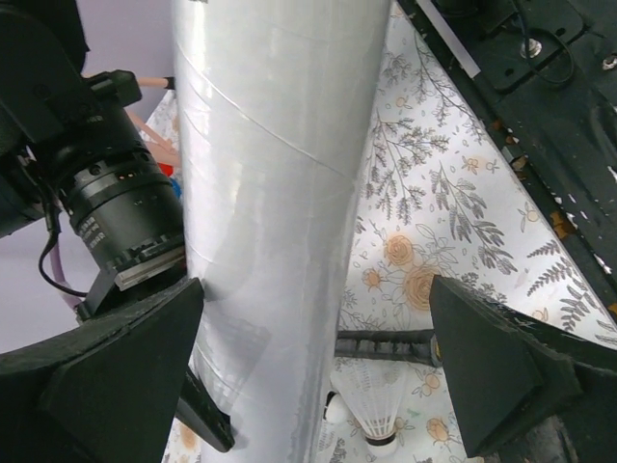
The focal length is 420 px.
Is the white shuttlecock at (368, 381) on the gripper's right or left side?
right
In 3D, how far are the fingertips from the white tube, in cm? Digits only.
7.8
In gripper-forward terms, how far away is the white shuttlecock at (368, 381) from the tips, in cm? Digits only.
6.2
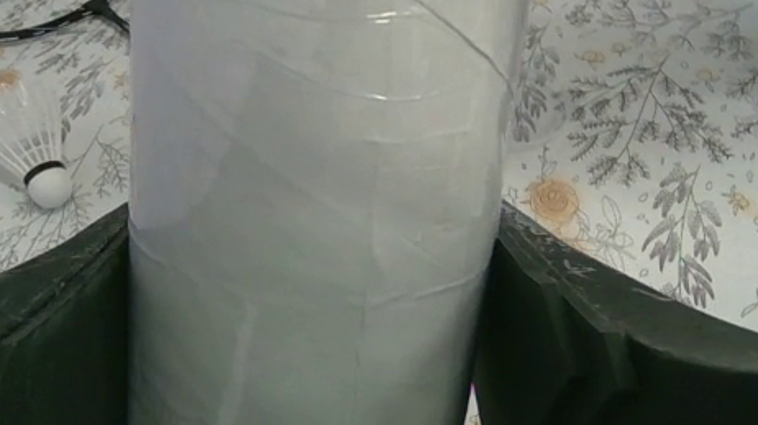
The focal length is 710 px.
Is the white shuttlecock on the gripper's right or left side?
left
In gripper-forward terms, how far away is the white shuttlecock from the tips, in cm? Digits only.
24.4
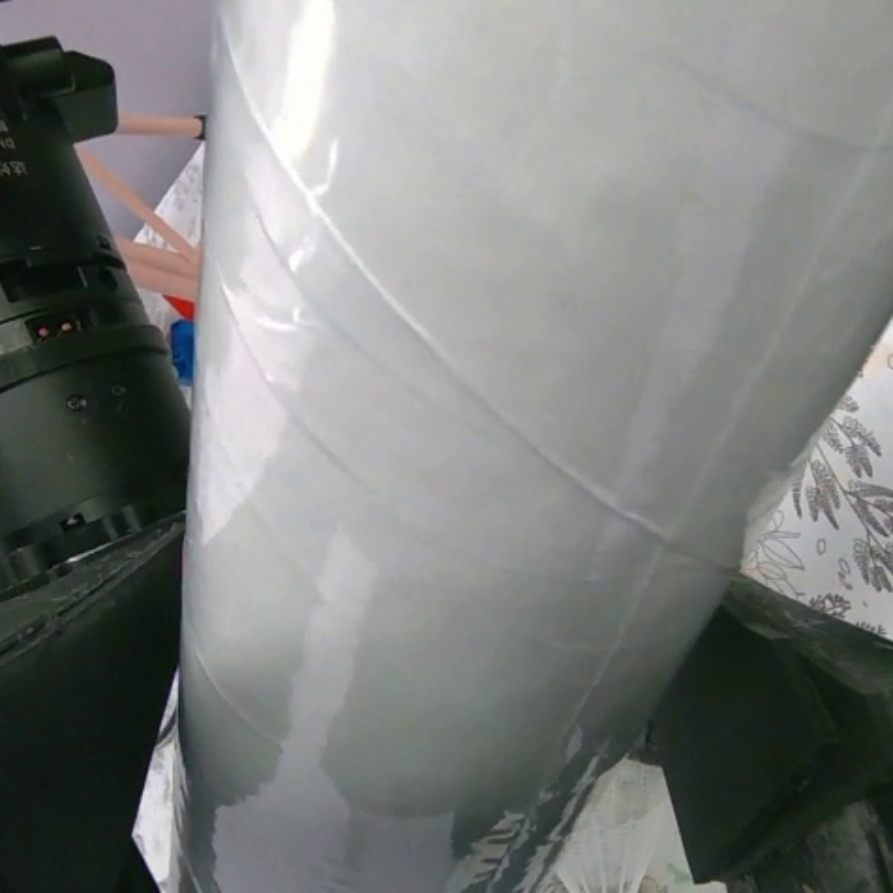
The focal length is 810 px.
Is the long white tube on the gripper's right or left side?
right
